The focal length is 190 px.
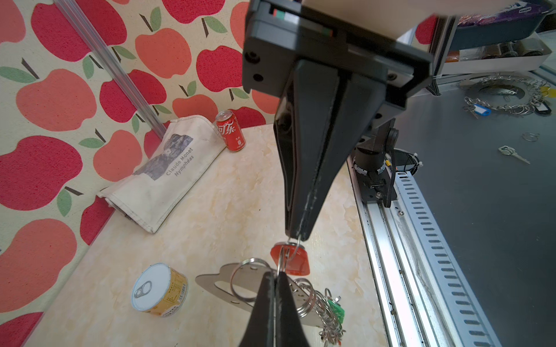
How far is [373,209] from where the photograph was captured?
1.349 feet

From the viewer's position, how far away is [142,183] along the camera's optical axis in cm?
52.0

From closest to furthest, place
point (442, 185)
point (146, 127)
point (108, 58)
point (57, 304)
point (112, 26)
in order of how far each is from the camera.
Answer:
point (442, 185) < point (57, 304) < point (112, 26) < point (108, 58) < point (146, 127)

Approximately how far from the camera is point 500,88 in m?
0.542

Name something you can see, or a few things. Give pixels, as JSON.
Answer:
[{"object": "red-tagged key", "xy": [290, 259]}, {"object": "keyring", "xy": [309, 302]}, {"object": "green-tagged key", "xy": [335, 309]}]

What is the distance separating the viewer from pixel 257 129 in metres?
0.706

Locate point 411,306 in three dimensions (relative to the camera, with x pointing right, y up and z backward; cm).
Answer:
(21.4, -19.8, -30.2)

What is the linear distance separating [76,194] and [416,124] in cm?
97.4

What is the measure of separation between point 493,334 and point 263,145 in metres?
0.575

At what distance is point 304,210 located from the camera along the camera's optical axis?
0.095m

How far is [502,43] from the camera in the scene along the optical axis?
579mm

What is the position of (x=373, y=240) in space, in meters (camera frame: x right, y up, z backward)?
(0.193, -0.128, -0.377)

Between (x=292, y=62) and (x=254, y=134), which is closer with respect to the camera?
(x=292, y=62)

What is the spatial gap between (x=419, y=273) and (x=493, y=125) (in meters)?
0.420

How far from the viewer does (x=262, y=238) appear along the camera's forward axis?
0.429m

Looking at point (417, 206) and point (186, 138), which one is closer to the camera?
point (417, 206)

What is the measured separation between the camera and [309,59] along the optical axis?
0.287ft

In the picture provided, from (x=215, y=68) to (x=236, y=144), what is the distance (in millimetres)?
259
